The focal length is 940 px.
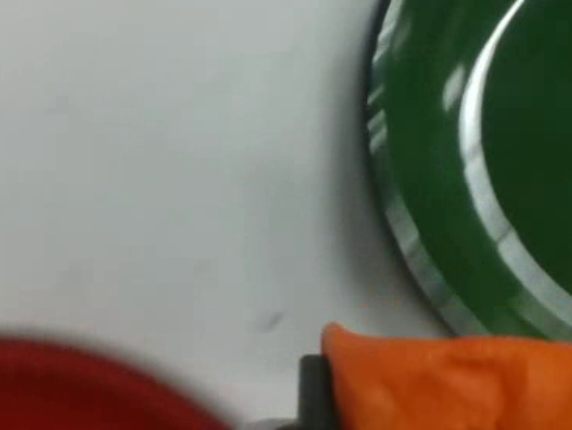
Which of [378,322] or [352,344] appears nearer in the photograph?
[352,344]

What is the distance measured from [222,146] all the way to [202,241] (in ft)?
0.110

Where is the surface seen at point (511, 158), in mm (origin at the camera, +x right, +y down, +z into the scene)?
(73, -18, 304)

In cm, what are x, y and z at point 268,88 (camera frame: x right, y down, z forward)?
(-0.6, -4.4, 32.5)

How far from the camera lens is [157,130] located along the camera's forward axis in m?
0.326

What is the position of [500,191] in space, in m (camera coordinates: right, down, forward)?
(0.069, -0.007, 0.302)

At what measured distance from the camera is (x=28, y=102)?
335mm

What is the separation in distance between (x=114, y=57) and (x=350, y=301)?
0.119 metres

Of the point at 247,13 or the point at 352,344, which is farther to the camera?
the point at 247,13

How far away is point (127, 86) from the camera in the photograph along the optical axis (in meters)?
0.331

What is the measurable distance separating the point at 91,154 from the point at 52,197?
20 millimetres

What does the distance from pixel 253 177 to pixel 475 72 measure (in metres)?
0.081

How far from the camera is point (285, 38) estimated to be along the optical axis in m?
0.328

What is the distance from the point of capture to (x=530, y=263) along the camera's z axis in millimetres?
298

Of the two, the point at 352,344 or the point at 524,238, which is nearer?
the point at 352,344

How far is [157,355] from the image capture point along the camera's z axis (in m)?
0.310

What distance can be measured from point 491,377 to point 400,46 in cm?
16.6

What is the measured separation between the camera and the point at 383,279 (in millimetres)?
308

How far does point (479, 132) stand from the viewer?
0.305 m

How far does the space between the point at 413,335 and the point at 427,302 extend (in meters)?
0.012

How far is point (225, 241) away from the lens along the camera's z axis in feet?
1.036
